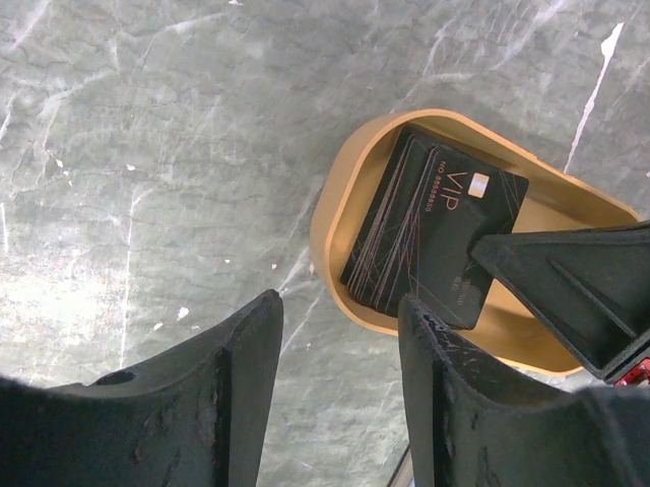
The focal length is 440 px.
Sideways adjustment for the black credit card? Answer: Just about 4.9 cm right.
How far in the gripper's pointing direction does the black credit card lie beyond the fingertips? Answer: 7.1 cm.
